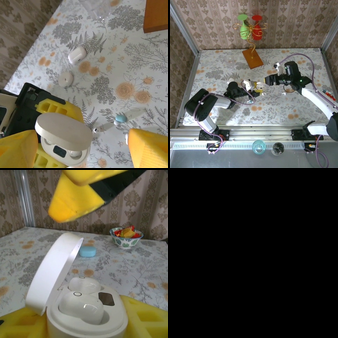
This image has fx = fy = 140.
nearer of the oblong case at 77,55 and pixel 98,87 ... pixel 98,87
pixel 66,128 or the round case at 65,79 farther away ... round case at 65,79
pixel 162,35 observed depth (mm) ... 319
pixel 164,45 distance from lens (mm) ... 307
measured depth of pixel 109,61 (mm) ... 369
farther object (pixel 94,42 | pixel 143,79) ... pixel 94,42
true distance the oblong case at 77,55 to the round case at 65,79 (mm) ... 82
